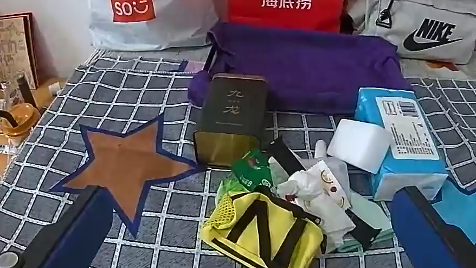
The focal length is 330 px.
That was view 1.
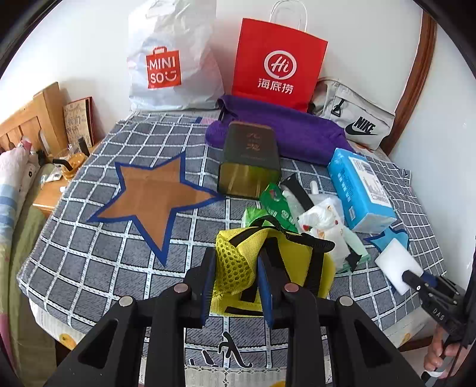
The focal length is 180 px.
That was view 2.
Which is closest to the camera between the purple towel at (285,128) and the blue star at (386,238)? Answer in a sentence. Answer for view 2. Between the purple towel at (285,128) and the blue star at (386,238), the one that comes first in depth is the blue star.
